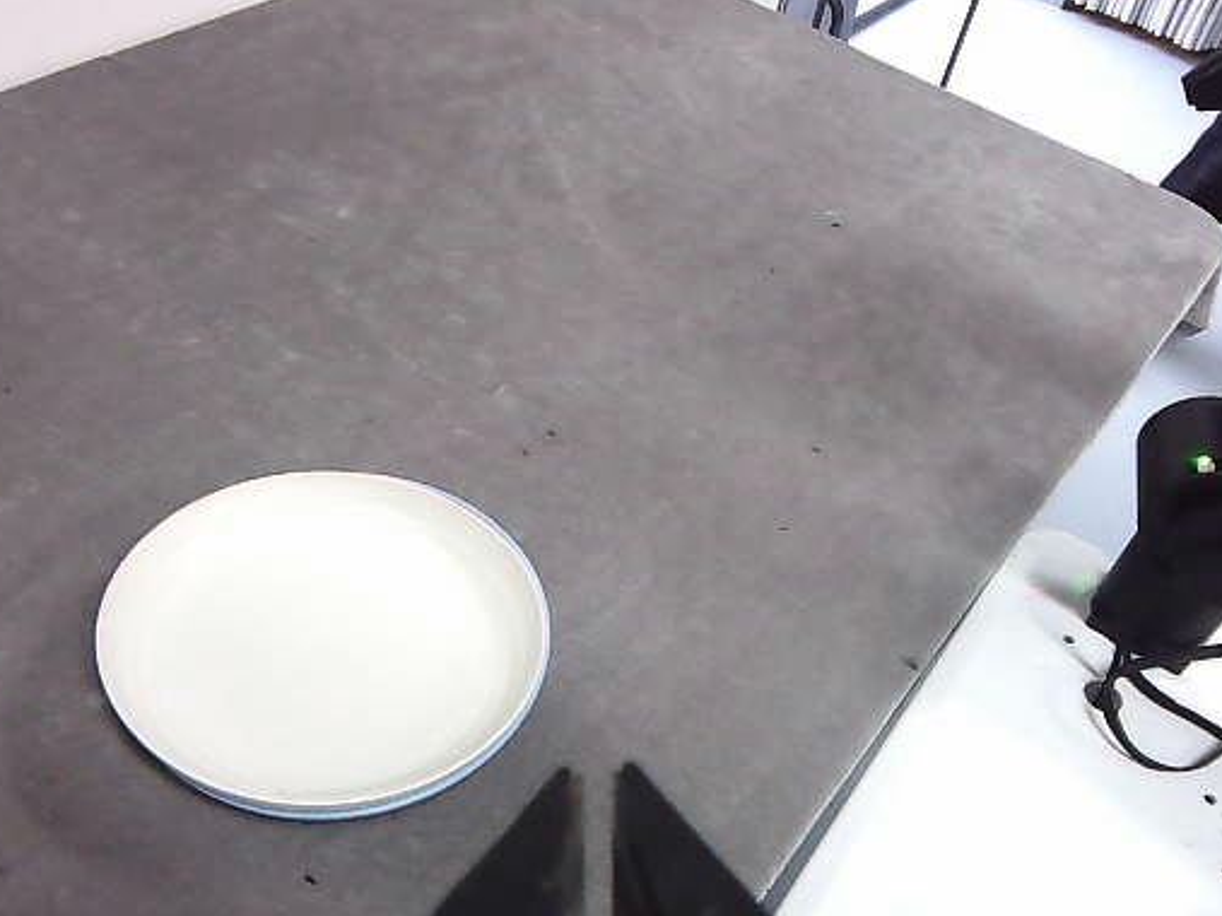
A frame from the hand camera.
[request] Is the white plate at pixel [319, 639] narrow enough to fit between gripper fingers that open to 32 cm?
[reply] yep
[request] From the camera's view, to reach the blue plate at pixel [526, 697], which way must the white plate at pixel [319, 639] travel horizontally?
[reply] right
[request] is the blue plate at pixel [526, 697] less than 40 cm across
[reply] yep
